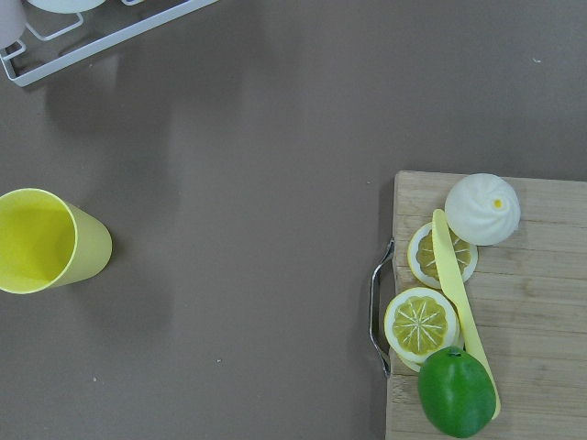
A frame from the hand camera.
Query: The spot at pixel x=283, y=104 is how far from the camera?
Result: 400 mm.
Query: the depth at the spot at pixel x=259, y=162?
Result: 392 mm.
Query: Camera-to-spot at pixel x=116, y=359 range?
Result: 368 mm.
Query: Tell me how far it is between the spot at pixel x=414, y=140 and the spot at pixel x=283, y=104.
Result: 126 mm.
